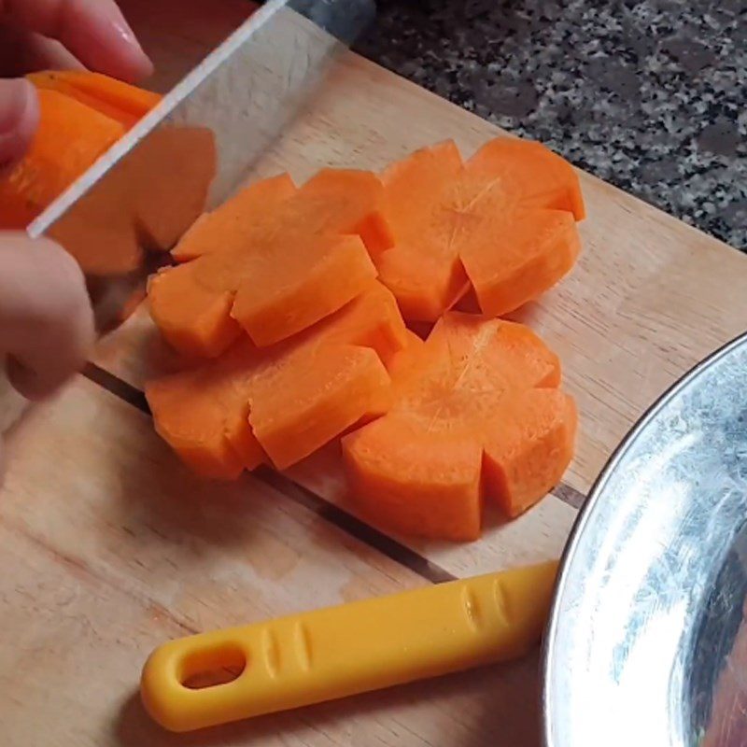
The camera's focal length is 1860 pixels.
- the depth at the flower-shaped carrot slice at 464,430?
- 0.369 m
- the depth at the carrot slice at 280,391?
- 0.371 m
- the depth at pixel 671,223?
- 0.406 m
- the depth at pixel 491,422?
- 0.369 m
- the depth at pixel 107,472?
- 0.381 m
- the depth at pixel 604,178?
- 0.423 m
